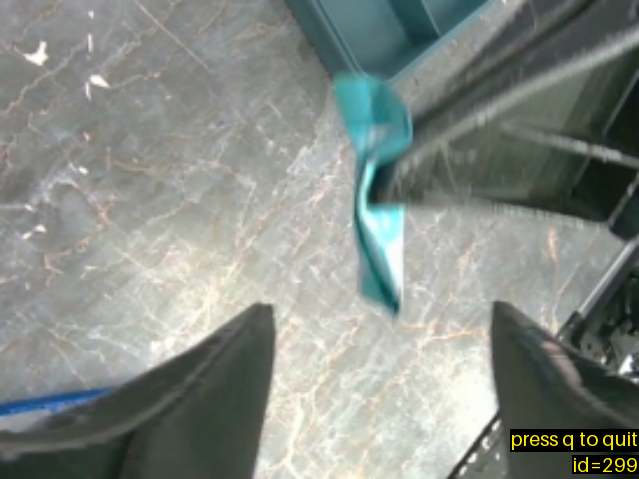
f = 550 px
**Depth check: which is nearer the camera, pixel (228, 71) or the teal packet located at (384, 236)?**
teal packet located at (384, 236)

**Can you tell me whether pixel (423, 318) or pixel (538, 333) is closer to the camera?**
pixel (538, 333)

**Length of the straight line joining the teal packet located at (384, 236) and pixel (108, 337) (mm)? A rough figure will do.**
177

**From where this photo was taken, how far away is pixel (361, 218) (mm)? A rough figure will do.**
138

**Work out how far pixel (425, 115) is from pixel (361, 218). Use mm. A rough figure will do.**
30

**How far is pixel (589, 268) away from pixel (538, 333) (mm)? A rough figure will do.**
425

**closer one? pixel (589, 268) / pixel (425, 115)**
pixel (425, 115)

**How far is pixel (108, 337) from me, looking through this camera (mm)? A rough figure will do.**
268

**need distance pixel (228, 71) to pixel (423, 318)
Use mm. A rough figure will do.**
202

